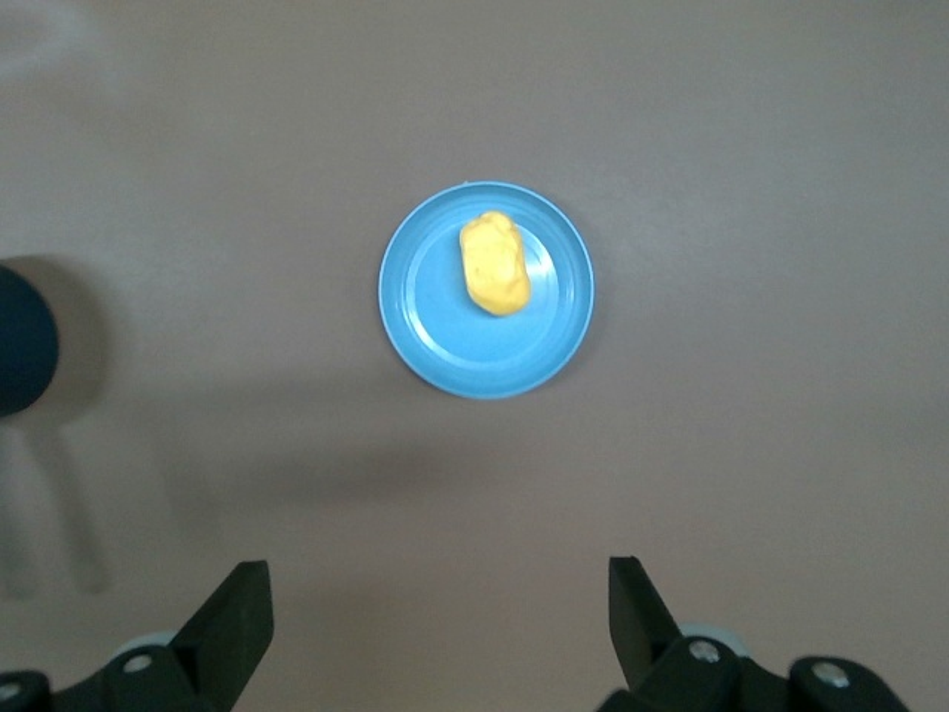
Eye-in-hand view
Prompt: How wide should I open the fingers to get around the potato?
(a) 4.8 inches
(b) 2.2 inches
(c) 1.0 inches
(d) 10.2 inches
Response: b

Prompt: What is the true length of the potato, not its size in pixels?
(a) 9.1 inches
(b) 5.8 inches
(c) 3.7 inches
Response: c

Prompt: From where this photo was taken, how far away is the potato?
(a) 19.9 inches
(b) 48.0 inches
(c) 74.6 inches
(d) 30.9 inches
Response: a

